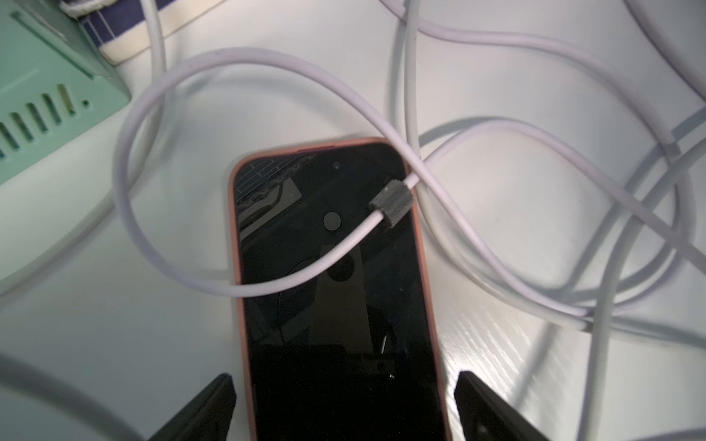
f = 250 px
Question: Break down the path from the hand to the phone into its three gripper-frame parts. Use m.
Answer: left 0.001 m, up 0.007 m, back 0.001 m

